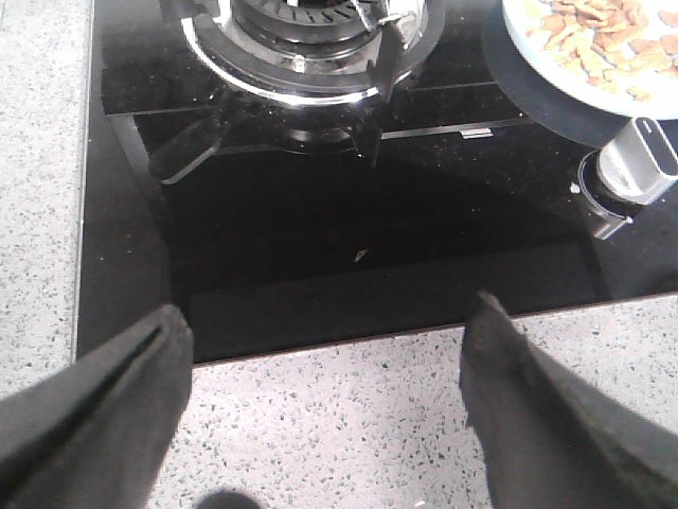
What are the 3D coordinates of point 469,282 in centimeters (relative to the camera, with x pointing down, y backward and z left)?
(2.8, -28.3, -7.1)

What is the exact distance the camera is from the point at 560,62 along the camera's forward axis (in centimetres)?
35.2

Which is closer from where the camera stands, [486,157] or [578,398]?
[578,398]

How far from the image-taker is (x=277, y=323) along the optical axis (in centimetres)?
26.5

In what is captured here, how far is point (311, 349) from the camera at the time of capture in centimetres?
26.2

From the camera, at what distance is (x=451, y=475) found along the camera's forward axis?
0.24 m

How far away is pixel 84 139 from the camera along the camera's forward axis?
311mm

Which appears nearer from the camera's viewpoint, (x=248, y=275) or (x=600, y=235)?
(x=248, y=275)

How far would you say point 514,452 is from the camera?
91 millimetres

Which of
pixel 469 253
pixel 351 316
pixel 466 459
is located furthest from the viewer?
pixel 469 253

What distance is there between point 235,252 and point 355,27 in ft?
0.53

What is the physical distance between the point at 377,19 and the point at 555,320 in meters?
0.19

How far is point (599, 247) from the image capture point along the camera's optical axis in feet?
0.98

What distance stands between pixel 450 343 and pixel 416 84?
0.18 metres

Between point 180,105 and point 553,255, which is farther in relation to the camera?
point 180,105

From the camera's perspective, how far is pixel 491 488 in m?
0.10

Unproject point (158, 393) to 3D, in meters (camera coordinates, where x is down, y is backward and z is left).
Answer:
(0.029, -0.094, 0.033)

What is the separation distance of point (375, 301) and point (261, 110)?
0.14 meters

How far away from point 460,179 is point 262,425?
0.586ft

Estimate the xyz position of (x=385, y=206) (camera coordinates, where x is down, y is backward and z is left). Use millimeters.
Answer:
(-14, -302, -26)

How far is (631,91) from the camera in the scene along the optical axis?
0.35 meters

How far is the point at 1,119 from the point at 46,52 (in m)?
0.06

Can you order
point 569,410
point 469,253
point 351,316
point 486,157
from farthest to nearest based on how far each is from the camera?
point 486,157
point 469,253
point 351,316
point 569,410
